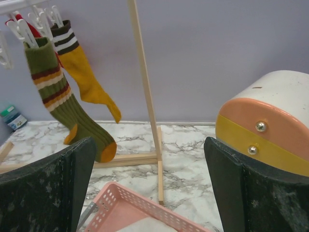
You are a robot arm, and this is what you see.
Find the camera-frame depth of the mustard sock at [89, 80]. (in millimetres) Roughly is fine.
~489 millimetres.
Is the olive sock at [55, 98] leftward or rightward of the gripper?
Left.
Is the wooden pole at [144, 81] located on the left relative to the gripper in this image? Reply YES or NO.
YES.
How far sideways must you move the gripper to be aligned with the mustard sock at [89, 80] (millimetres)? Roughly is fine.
164 millimetres to the left.
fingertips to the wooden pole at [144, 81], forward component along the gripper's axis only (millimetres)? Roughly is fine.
~228 millimetres.
